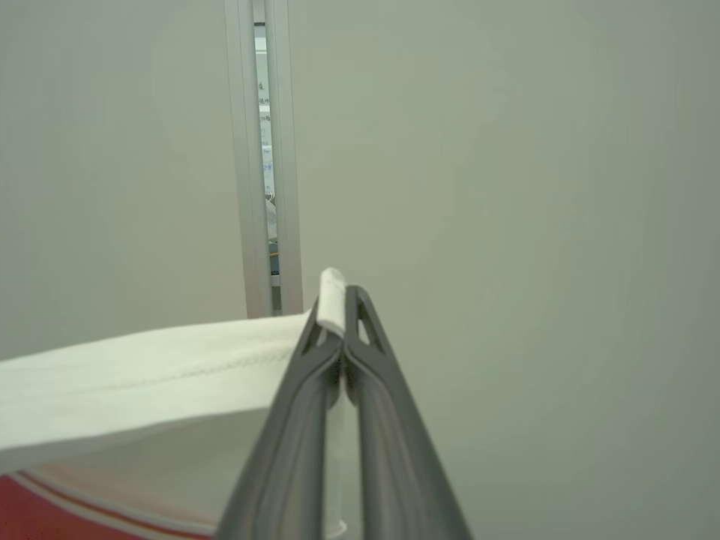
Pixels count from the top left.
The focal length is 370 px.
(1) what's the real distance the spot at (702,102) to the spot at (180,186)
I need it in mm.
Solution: 777mm or so.
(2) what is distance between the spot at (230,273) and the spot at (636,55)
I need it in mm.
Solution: I get 674mm.
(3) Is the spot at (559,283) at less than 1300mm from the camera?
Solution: yep
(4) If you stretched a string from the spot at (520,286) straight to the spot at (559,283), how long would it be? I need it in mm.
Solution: Straight line: 57mm.
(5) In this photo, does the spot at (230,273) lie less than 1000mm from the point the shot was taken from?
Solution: yep
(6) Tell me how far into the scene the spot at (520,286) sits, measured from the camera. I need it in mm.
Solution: The camera is 557mm from the spot at (520,286).
